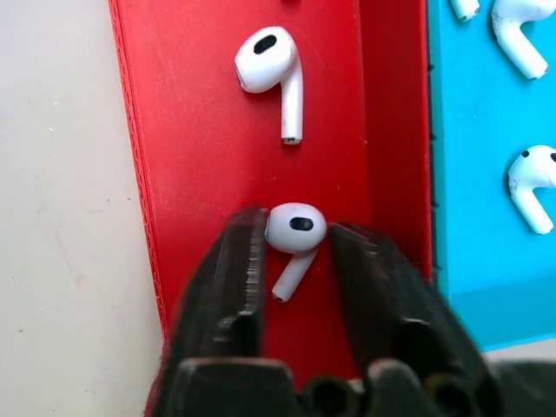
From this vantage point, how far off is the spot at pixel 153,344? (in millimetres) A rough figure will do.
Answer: The camera sees the spot at pixel 153,344 at a depth of 108mm.
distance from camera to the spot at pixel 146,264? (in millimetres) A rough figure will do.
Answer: The spot at pixel 146,264 has a depth from the camera of 104mm.
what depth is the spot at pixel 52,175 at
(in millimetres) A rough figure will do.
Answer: The distance between the lens and the spot at pixel 52,175 is 97mm.
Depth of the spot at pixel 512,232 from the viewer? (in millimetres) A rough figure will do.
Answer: Along the camera's viewing axis, the spot at pixel 512,232 is 119mm out.
